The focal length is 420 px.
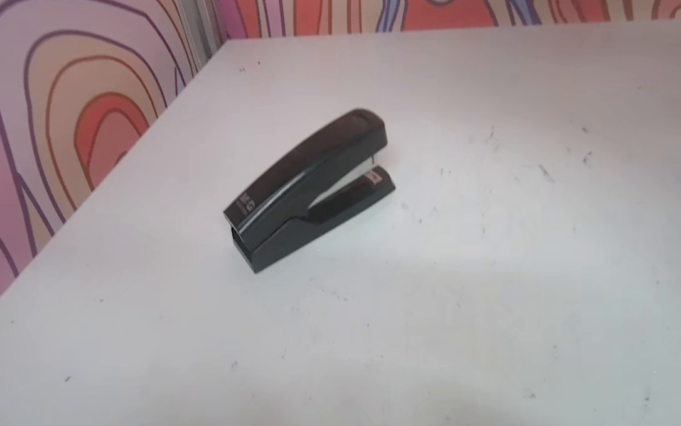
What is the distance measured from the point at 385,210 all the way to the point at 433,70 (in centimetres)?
17.1

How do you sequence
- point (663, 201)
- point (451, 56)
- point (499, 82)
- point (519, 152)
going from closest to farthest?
point (663, 201), point (519, 152), point (499, 82), point (451, 56)

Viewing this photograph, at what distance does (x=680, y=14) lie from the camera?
42.0 cm

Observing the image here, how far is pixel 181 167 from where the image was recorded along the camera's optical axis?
1.025ft

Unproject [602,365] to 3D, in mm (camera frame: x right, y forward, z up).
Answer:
(105, 179, -58)

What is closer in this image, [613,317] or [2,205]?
[613,317]

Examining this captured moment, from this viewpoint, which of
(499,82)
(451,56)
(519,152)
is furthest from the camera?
(451,56)

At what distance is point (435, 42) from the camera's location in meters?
0.414

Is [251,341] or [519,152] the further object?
[519,152]

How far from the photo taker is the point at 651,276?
0.208 metres

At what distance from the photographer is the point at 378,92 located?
0.358 m

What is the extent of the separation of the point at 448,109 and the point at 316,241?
0.154m

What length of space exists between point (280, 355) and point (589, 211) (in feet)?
0.588

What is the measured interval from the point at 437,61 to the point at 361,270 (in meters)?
0.233

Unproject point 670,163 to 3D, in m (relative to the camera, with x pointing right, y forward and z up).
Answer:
(0.187, 0.262, 0.026)

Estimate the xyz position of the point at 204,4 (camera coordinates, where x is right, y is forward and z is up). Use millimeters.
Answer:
(-155, 471, 219)

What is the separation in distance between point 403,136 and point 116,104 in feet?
0.900

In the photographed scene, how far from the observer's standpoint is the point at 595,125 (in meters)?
0.296

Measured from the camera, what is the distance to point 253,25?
19.90 inches

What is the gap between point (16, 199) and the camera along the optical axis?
29.4 centimetres

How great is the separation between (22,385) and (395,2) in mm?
447

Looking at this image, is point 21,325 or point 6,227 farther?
point 6,227

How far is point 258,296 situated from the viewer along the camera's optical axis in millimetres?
219
